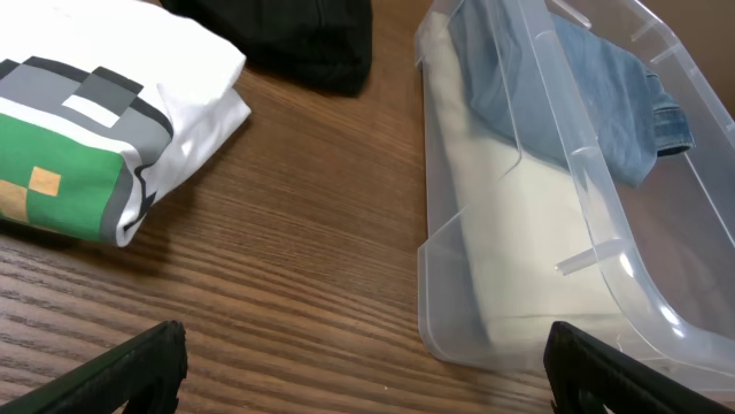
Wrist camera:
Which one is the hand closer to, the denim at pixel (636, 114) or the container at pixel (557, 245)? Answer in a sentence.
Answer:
Of the two candidates, the denim at pixel (636, 114) and the container at pixel (557, 245), the one nearest the TCP is the container.
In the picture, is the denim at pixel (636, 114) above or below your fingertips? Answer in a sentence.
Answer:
In the picture, the denim at pixel (636, 114) is above the fingertips.
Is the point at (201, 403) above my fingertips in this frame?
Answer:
No.
